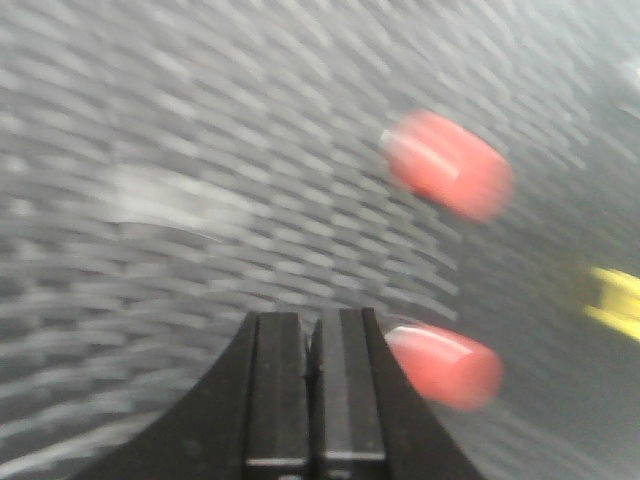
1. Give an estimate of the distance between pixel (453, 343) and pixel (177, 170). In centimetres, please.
15.1
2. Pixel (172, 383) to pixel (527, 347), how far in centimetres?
22.3
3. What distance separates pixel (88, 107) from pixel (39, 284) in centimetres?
6.1
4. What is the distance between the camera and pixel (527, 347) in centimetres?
30.9
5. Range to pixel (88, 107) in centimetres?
16.3
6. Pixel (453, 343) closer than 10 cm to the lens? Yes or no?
No
